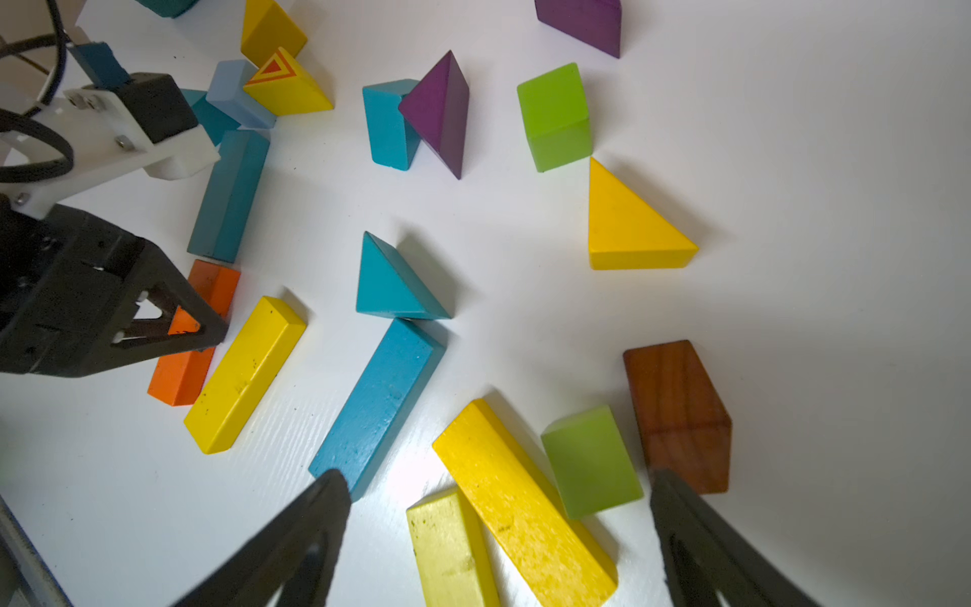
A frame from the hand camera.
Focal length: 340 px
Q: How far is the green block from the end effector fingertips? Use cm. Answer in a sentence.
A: The gap between the jaw tips and the green block is about 5.1 centimeters.
